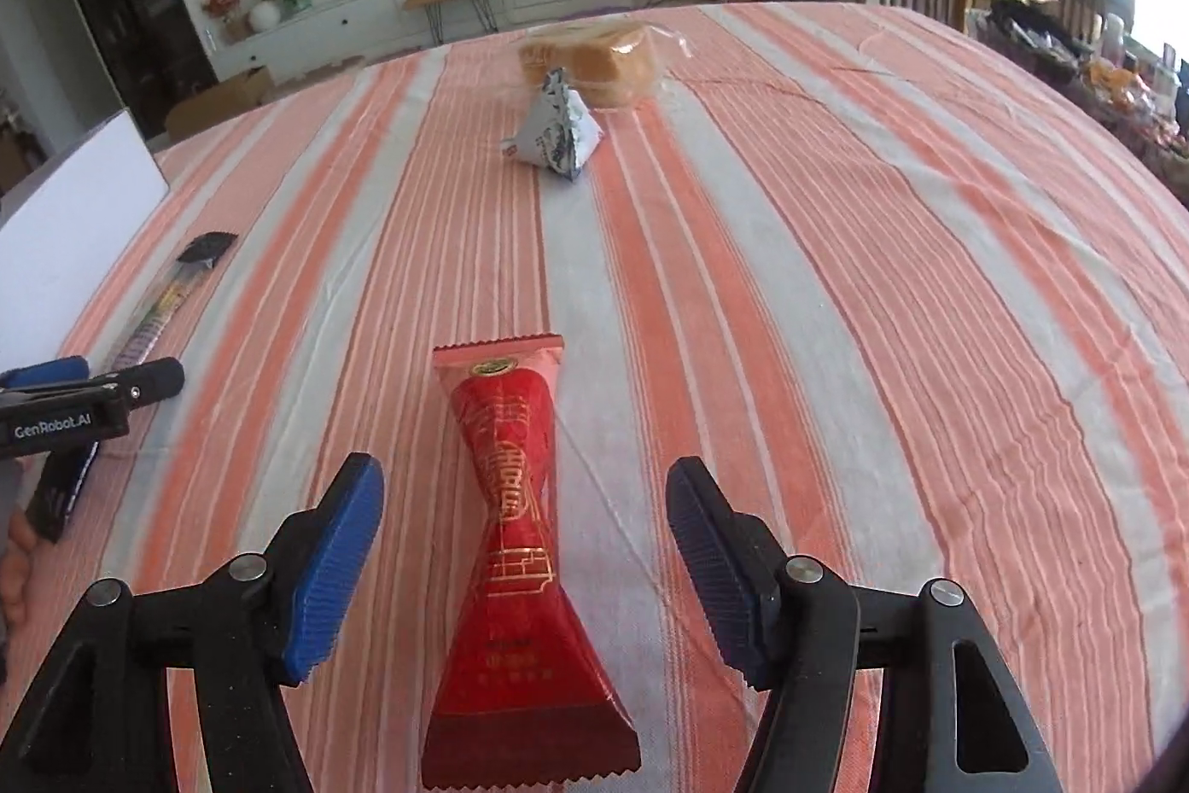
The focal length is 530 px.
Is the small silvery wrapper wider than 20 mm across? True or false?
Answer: true
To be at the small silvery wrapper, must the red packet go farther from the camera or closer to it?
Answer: farther
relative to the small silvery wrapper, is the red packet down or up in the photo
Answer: down
